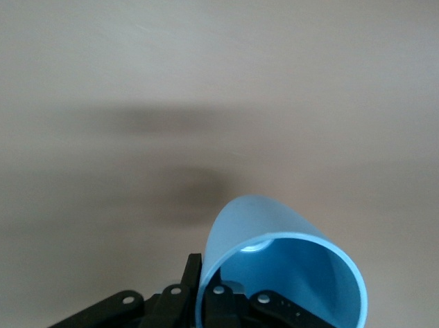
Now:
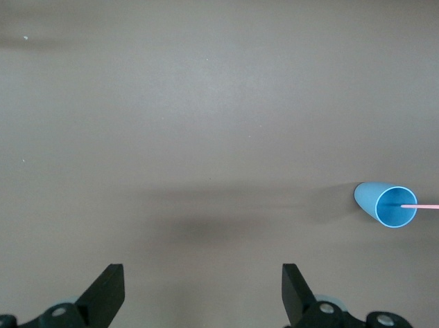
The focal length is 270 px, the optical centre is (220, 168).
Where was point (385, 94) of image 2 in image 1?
[420, 112]
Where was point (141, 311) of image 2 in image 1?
out of view
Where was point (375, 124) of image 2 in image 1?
[398, 156]
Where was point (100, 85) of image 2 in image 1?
out of view
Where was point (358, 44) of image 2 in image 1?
[401, 28]
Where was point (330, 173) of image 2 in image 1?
[327, 223]
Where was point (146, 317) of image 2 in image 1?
out of view
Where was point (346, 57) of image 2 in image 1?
[378, 48]
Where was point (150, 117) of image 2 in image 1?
[24, 141]
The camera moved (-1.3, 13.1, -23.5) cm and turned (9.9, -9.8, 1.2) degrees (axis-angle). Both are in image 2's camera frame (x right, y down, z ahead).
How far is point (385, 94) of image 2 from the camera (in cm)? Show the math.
Same point in image 1: (420, 112)
Lens distortion: small
With the camera's turn undone = (420, 112) rotated by (-9.9, 9.8, -1.2) degrees = (495, 149)
Shift in x = 495 - 385 = 110 px
Pixels from centre = 495 - 220 = 275 px
Depth = (focal length · move right - pixels from centre · move ahead) / shift = (270 · (-1.3) - 275 · (-23.5)) / 110 = (-351 - (-6462.5)) / 110 = 6111.5 / 110 = 55.6 cm
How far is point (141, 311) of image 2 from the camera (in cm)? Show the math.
Same point in image 1: out of view, so can't triangulate
Depth ≈ 62.5 cm
